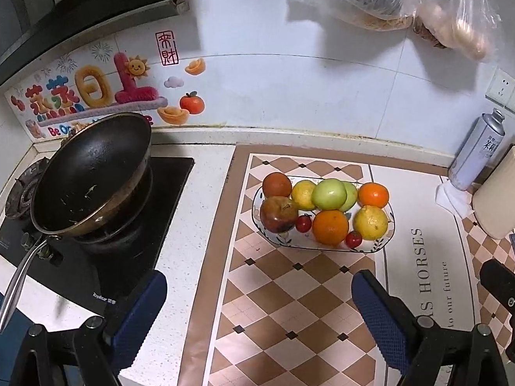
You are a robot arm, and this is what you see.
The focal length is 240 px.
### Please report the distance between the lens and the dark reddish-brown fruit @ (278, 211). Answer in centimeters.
38.8

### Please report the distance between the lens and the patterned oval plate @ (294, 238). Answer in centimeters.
41.7

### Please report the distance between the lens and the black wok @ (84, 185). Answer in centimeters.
44.4

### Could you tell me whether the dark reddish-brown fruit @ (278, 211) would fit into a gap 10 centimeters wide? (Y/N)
Y

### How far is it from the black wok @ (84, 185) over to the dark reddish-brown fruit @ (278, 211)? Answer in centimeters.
44.1

